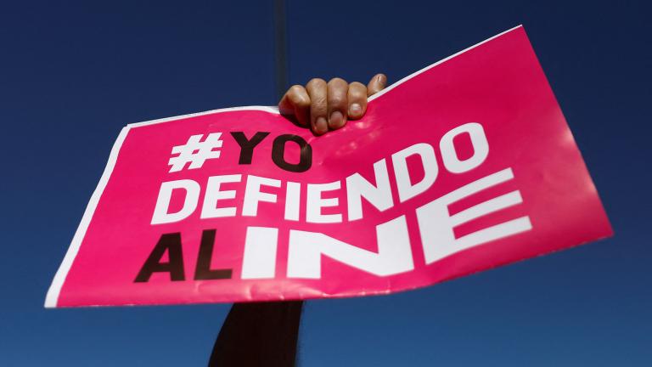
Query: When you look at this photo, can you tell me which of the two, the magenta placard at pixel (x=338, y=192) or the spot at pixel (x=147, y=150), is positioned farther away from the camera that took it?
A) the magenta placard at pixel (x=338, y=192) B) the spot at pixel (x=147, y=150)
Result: B
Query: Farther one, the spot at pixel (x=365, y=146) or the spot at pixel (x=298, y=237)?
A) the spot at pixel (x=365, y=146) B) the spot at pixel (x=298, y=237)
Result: A
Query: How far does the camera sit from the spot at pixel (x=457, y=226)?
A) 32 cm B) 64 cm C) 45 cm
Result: C
